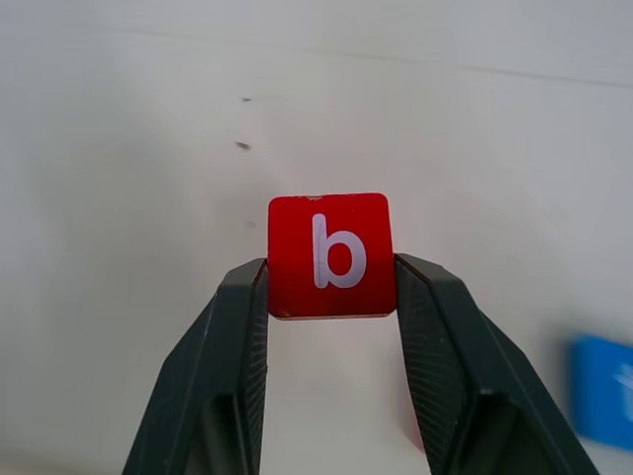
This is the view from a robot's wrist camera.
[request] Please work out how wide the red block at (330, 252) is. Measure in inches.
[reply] Best guess: 1.2 inches.
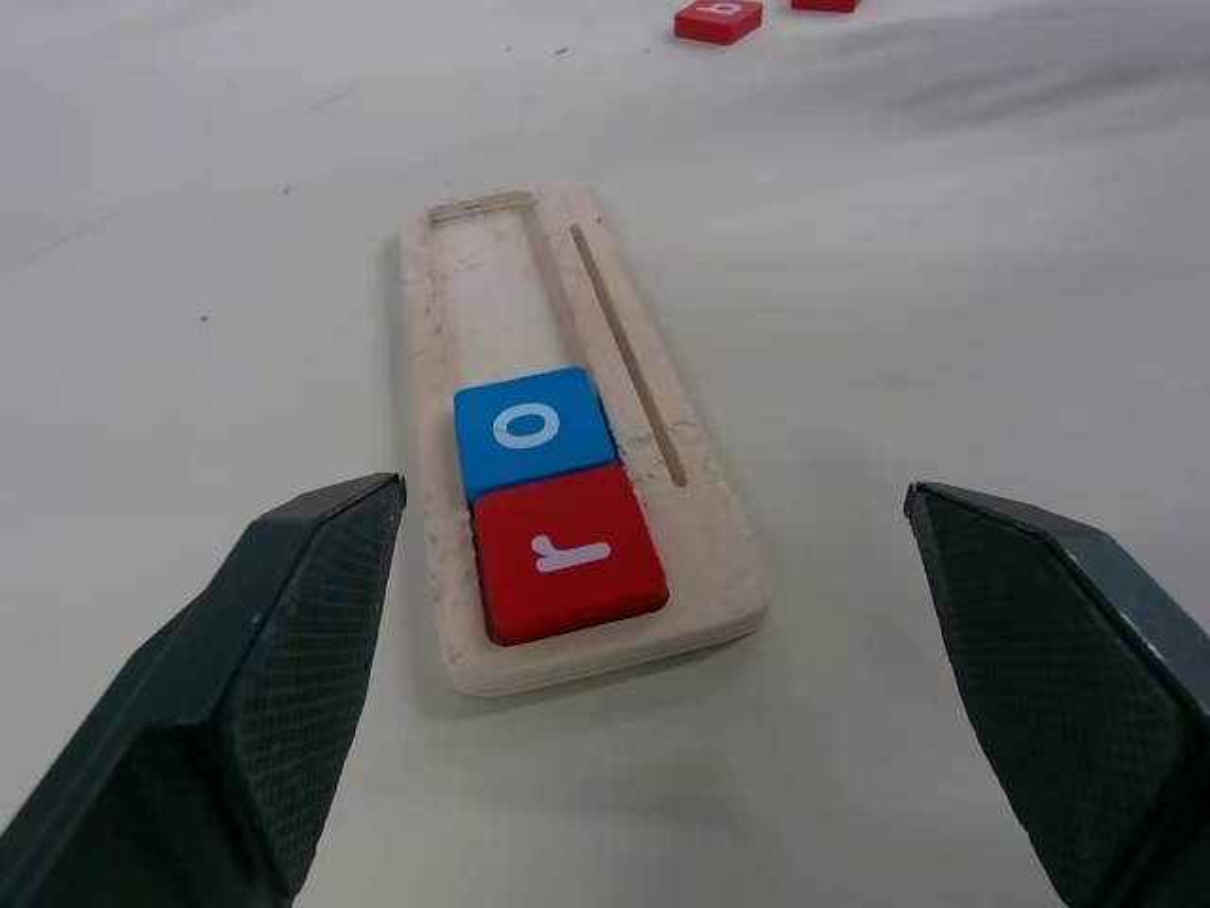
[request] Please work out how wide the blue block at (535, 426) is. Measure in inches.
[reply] Best guess: 1.3 inches.
